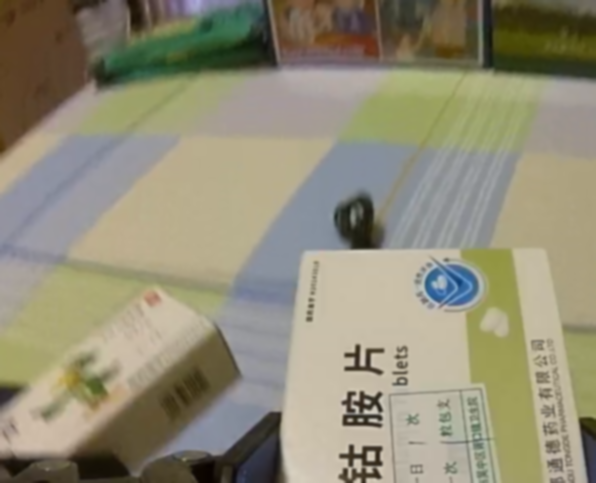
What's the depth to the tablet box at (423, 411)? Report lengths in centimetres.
12.8cm, roughly.
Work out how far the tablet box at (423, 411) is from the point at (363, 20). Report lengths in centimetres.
I'd say 51.3cm.
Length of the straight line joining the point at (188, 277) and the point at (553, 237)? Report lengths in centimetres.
Estimated: 22.8cm.
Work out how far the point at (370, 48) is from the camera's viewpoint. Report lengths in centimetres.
The point at (370, 48) sits about 59.2cm away.
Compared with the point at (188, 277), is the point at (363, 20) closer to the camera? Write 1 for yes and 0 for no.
0
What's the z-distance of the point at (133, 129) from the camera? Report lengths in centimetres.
It's about 58.5cm away.
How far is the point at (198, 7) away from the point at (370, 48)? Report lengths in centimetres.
The distance is about 122.9cm.
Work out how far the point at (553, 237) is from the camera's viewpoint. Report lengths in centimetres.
About 35.6cm from the camera.
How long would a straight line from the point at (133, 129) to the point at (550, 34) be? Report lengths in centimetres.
I get 39.7cm.
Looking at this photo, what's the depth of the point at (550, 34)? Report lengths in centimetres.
It's 50.9cm away.
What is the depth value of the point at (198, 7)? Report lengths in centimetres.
Depth: 167.0cm.
